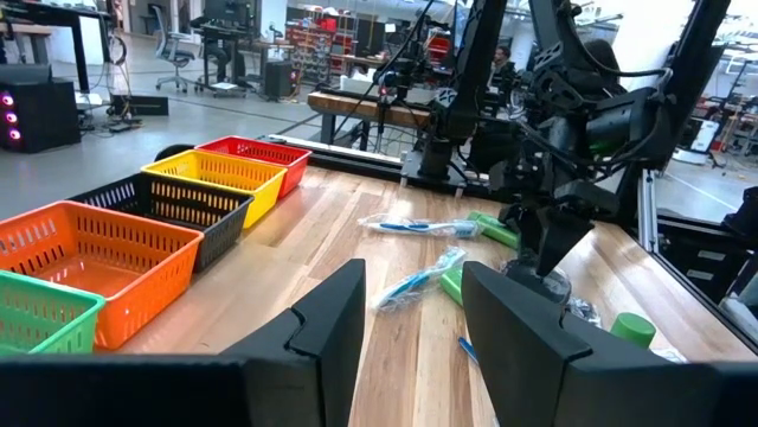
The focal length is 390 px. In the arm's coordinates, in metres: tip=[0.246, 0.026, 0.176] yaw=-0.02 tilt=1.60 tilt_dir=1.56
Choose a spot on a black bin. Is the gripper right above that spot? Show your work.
Black bin: at (196, 206)
Where the gripper would land: below the image
Gap right in the image: about -0.222 m
Gap up in the image: about 0.349 m
Image right, in the arm's axes = (cos(yaw), sin(yaw)) = (cos(-0.02), sin(-0.02)) = (1.000, -0.020)
Image up, in the arm's axes = (-sin(yaw), cos(yaw)) = (0.020, 1.000)
Move = gap right * image right + gap up * image up = -0.222 * (1.000, -0.020) + 0.349 * (0.020, 1.000) = (-0.215, 0.353) m
New position = tip + move = (0.246, 0.026) + (-0.215, 0.353) = (0.031, 0.379) m
Distance to move = sqrt((-0.215)^2 + 0.353^2) = 0.413 m
Lined up (within 0.02 m)? 0.413 >= 0.02, so no
